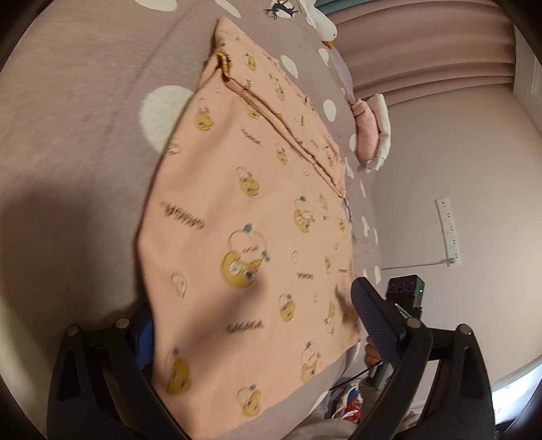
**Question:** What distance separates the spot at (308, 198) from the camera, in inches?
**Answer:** I'd estimate 10 in.

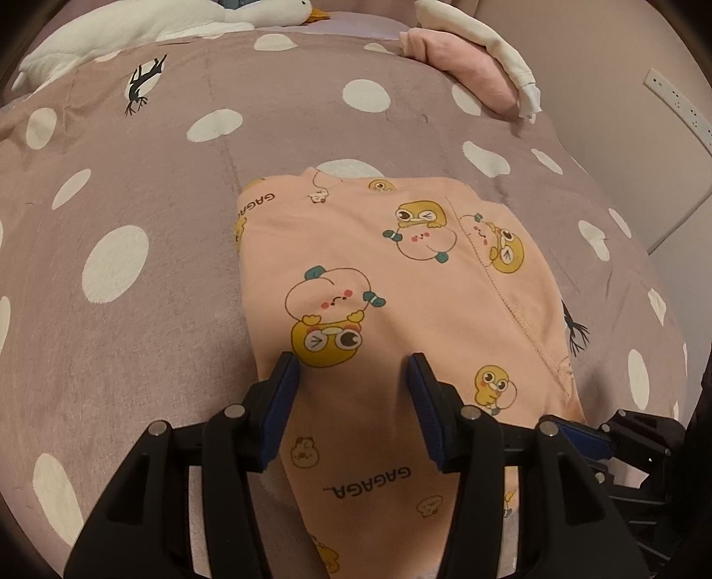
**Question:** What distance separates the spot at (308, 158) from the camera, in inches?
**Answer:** I'd estimate 9 in.

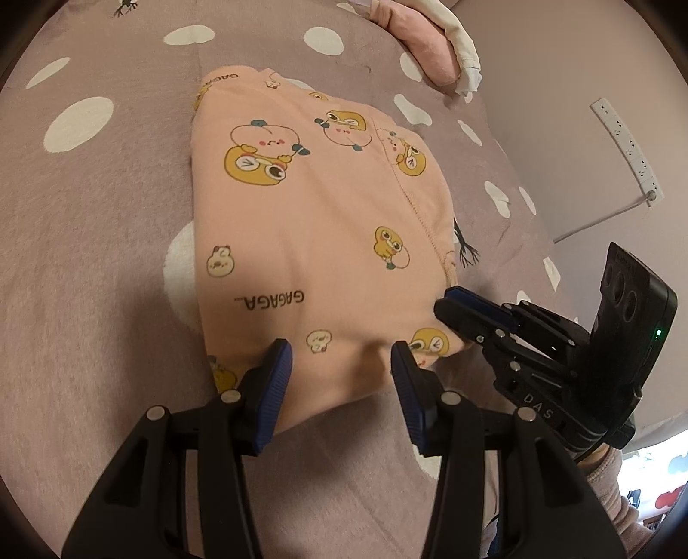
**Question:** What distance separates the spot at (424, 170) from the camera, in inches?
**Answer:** I'd estimate 7 in.

